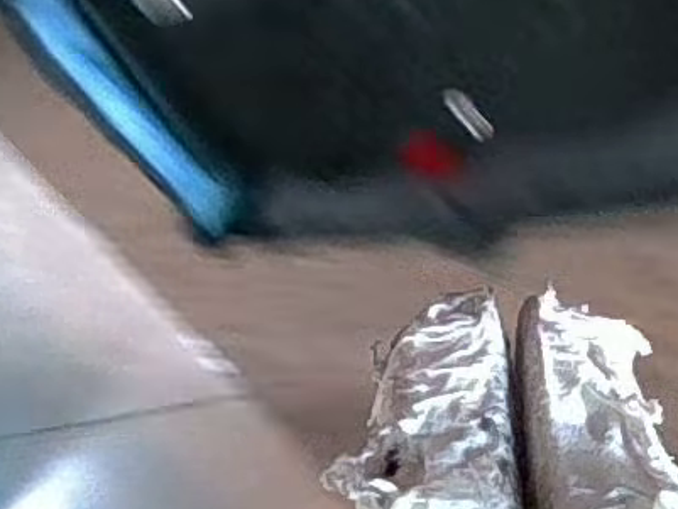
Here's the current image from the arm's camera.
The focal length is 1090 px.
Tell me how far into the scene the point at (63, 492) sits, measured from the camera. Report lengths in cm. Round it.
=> Roughly 133 cm.
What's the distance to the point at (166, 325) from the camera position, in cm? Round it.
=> Roughly 87 cm.
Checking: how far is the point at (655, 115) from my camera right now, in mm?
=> Roughly 271 mm.
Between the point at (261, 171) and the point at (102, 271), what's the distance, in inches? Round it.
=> Roughly 20 in.
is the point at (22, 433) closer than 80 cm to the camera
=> Nope.
